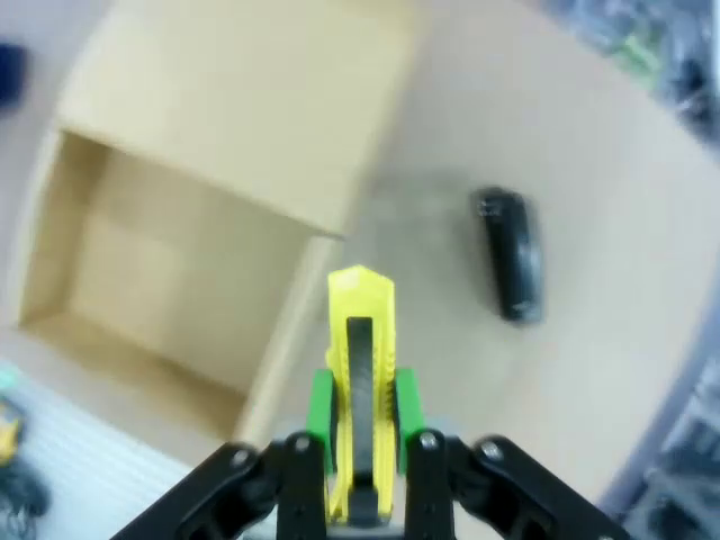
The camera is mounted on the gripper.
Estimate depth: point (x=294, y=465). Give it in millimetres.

95 mm.

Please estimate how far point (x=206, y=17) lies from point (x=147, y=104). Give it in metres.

0.080 m.

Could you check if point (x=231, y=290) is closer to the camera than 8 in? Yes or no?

No.

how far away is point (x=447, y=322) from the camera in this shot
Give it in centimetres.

37.5 cm.

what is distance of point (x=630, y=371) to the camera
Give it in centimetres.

40.6 cm.

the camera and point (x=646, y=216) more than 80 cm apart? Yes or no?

No.

